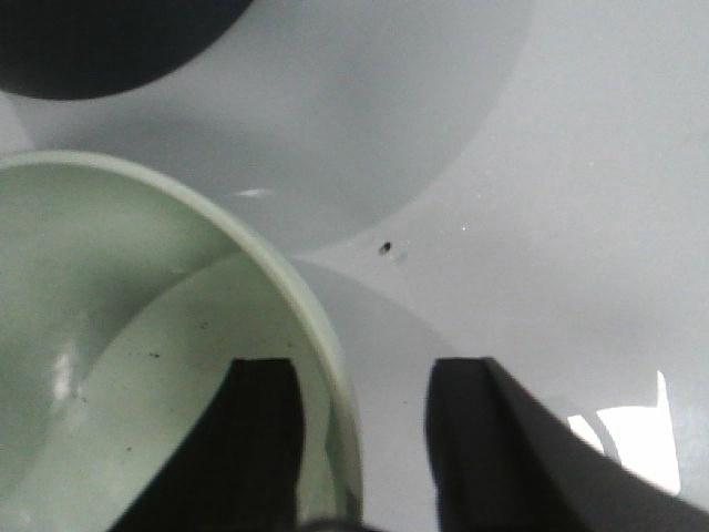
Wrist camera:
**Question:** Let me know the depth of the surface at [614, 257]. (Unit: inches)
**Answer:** 5.9

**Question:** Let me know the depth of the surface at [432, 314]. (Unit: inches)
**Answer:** 6.4

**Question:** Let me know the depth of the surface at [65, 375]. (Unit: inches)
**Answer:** 6.9

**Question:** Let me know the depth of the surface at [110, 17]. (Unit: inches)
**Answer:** 5.1

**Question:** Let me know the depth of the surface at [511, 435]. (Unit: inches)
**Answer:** 3.5

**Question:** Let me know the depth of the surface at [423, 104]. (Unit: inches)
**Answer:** 6.3

